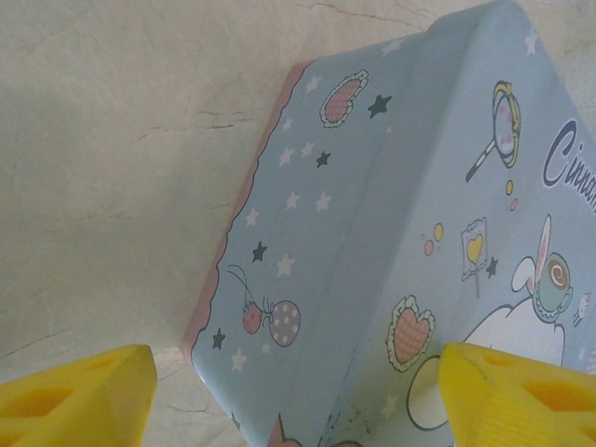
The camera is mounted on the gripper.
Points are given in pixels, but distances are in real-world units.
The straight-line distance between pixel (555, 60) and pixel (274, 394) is 30.6 centimeters.
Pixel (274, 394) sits 8.6 centimeters from the camera.
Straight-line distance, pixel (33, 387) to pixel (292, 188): 7.6 centimeters.
